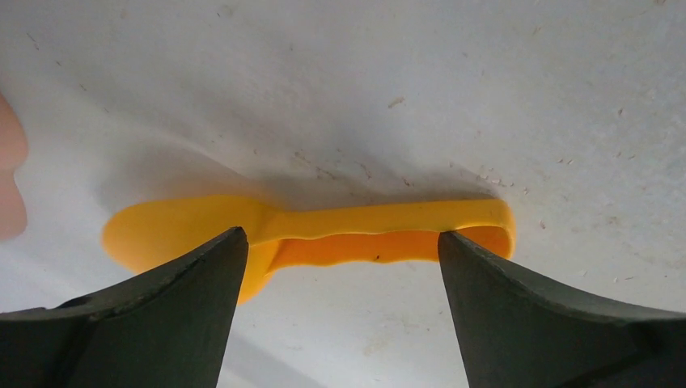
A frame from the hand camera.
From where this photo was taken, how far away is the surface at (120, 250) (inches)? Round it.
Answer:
8 in
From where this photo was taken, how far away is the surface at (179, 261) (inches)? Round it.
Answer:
4 in
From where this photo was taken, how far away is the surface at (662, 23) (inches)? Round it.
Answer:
4 in
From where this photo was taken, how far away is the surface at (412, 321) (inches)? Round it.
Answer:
8 in
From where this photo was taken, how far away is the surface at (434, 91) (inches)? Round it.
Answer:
5 in
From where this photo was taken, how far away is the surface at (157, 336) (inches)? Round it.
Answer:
3 in
